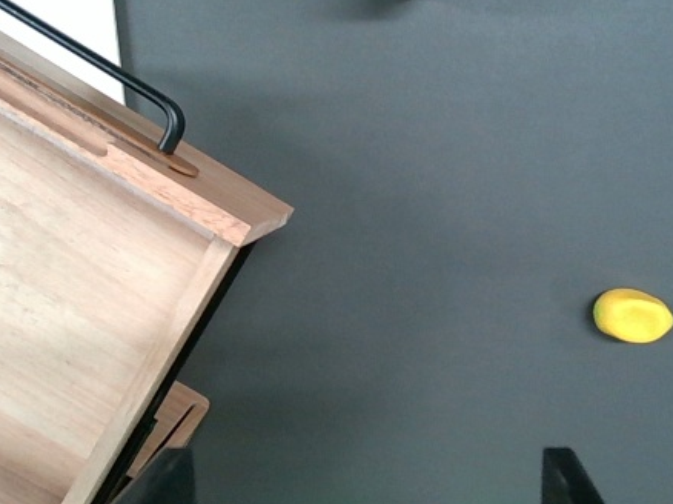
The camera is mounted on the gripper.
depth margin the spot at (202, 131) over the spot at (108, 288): 181 mm
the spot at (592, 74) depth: 593 mm
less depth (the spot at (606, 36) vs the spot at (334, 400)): the spot at (606, 36)
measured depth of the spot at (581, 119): 603 mm
